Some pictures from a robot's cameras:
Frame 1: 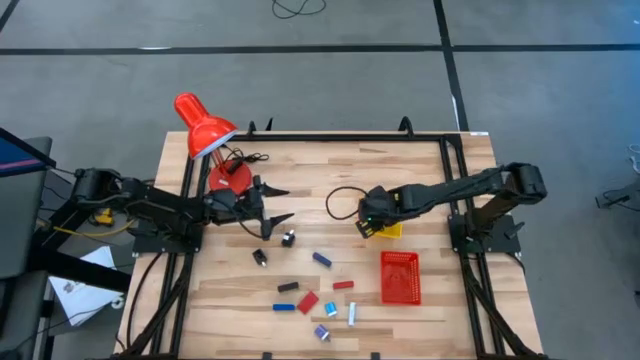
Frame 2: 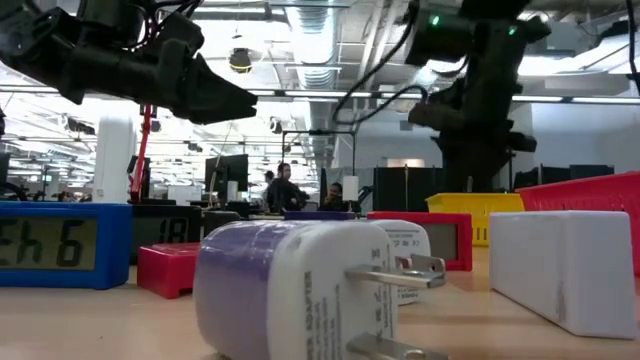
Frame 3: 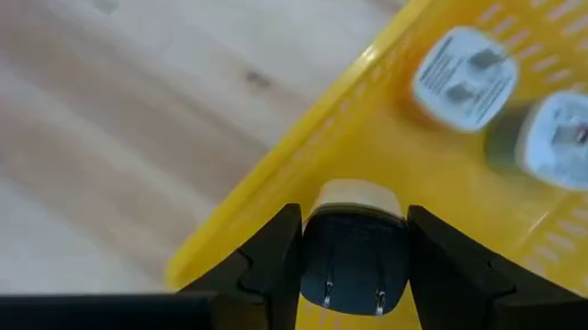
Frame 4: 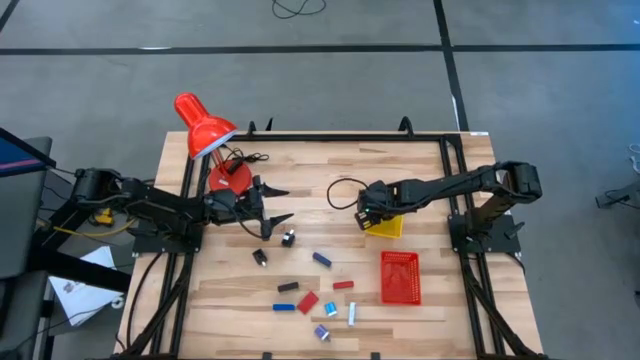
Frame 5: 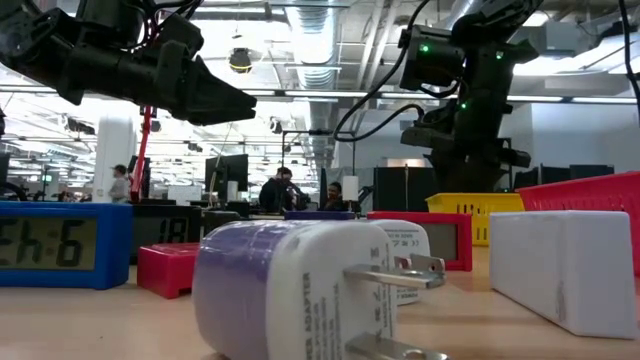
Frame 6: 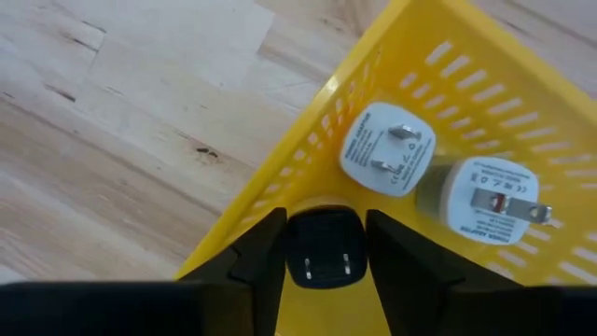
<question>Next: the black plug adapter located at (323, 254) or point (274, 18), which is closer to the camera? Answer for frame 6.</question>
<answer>the black plug adapter located at (323, 254)</answer>
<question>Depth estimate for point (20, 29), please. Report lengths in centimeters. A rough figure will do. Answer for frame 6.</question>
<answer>roughly 15 cm</answer>
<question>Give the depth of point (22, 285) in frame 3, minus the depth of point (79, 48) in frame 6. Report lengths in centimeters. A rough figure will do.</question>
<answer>4 cm</answer>
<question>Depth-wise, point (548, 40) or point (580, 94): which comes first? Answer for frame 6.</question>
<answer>point (580, 94)</answer>
